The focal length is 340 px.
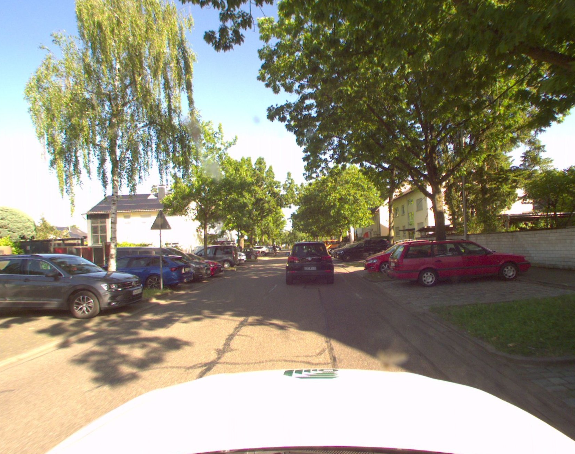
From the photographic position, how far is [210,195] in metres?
26.5

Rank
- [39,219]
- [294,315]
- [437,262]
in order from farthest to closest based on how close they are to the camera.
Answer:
[39,219]
[437,262]
[294,315]

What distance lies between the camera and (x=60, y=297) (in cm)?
869

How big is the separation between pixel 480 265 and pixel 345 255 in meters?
16.5

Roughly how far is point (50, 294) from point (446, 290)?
10662 mm

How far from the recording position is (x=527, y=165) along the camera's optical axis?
16487 millimetres

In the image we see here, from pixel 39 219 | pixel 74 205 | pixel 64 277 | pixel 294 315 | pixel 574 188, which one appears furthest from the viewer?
pixel 39 219

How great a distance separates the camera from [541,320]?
4896mm

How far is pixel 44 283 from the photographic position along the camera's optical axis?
8.79 meters

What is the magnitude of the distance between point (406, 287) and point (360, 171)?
12.8 meters

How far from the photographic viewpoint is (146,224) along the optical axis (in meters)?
41.9

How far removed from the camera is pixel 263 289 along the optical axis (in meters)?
12.4

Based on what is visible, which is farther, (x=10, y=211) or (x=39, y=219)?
(x=39, y=219)

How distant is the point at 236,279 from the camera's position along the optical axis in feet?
57.4

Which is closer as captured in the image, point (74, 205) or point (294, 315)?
point (294, 315)

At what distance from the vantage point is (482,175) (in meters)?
16.8

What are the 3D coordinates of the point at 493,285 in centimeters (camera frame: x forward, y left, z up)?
(978, -630, -176)

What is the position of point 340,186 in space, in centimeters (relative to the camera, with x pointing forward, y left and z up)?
(4078, -663, 477)

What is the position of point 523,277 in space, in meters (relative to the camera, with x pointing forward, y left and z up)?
(10.18, -7.53, -1.58)

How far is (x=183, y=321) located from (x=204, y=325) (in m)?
0.94

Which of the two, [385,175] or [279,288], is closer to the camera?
[279,288]

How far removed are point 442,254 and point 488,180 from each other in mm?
8349

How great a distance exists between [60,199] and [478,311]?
43.5ft
